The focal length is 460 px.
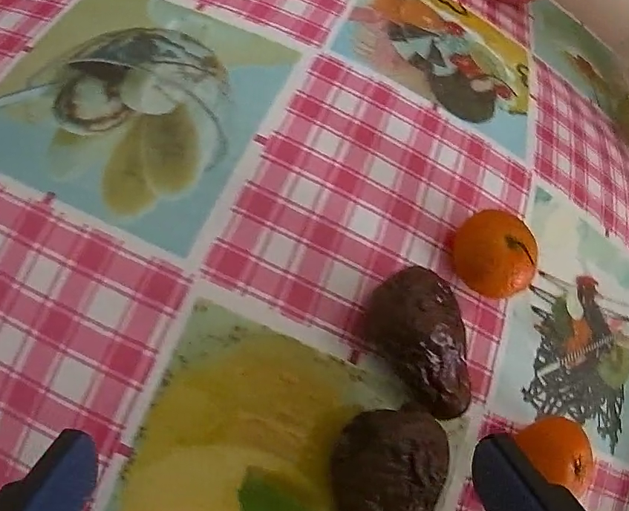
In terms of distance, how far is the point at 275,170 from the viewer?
0.176m

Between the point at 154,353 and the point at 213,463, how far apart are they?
4.0 centimetres

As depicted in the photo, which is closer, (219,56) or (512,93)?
(219,56)

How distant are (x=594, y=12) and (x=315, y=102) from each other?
1.139ft

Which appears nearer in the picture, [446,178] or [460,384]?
[460,384]

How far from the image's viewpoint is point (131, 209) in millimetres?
152

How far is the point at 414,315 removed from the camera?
0.138m

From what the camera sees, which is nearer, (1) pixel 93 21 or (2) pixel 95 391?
(2) pixel 95 391

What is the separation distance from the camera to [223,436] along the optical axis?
0.446 ft

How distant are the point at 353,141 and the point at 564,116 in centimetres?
16.2

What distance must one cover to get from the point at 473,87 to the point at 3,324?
246mm

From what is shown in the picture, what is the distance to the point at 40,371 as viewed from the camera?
124mm

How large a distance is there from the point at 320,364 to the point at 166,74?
134 mm

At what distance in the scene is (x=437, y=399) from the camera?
0.147 meters

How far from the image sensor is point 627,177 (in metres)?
0.259

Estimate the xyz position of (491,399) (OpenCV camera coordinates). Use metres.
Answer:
(0.074, 0.058, 0.172)

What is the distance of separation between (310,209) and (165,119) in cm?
6.8

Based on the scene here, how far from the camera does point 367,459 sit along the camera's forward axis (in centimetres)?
12.1

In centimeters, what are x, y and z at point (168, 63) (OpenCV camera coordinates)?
(-6.1, -8.5, 17.9)

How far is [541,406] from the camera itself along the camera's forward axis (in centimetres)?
17.9

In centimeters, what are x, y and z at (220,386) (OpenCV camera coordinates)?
(-3.0, 4.2, 14.1)

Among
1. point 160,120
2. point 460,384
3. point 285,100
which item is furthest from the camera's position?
point 285,100

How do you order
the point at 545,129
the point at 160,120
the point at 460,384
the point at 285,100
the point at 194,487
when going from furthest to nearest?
the point at 545,129 → the point at 285,100 → the point at 160,120 → the point at 460,384 → the point at 194,487
